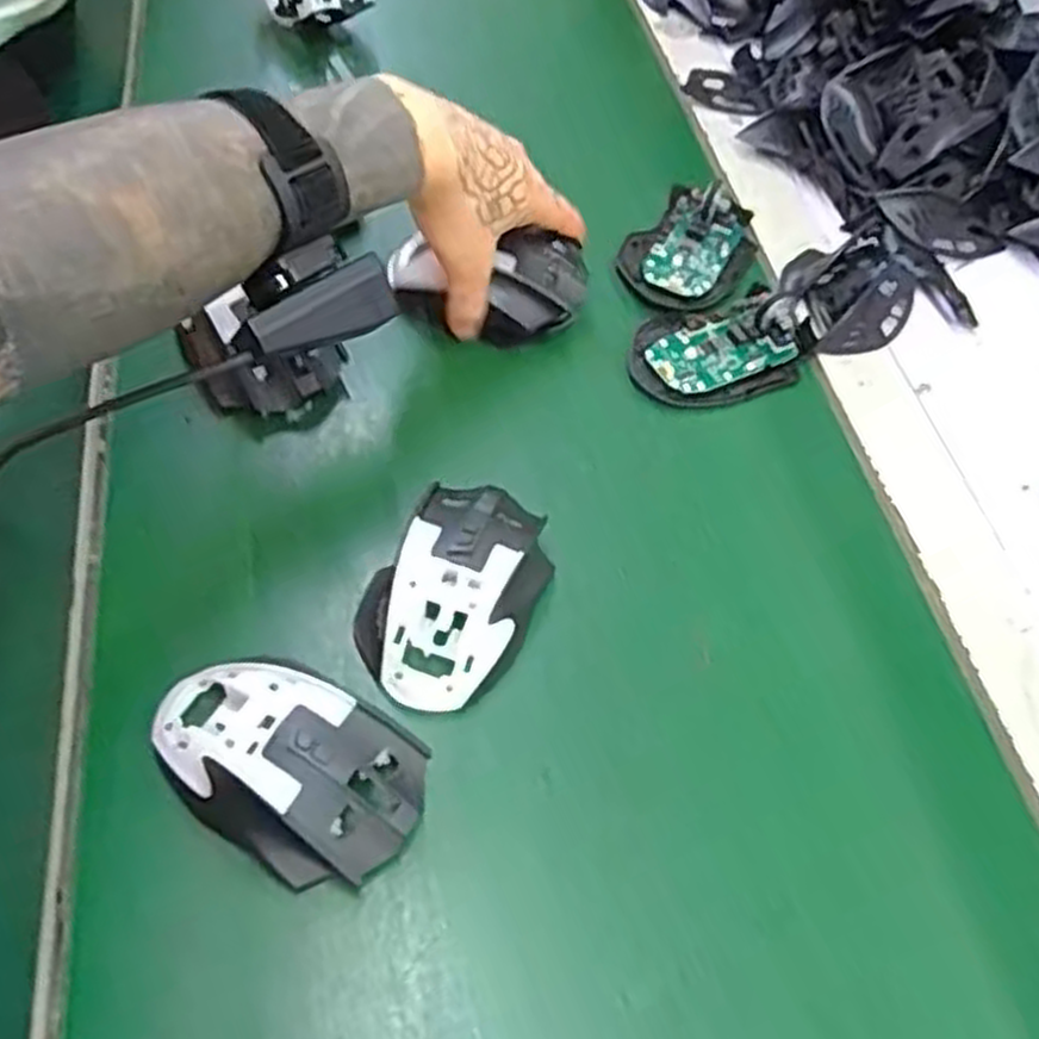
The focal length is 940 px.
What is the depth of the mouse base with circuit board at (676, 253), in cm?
60.0
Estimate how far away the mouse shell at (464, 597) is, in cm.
43.6
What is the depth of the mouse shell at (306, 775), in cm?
37.8
